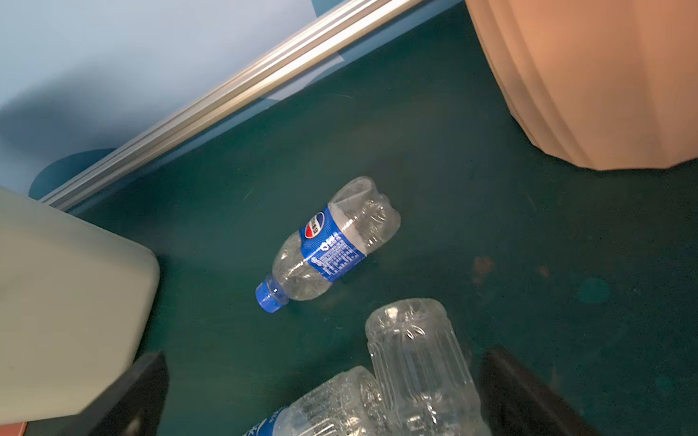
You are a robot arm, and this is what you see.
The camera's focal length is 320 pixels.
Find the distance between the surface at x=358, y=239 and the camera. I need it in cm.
28.9cm
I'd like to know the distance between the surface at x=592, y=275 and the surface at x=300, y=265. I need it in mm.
218mm
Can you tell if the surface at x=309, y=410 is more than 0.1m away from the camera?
Yes
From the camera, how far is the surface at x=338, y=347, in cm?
31.2cm
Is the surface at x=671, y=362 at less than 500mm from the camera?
Yes
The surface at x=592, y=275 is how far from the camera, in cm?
25.1cm
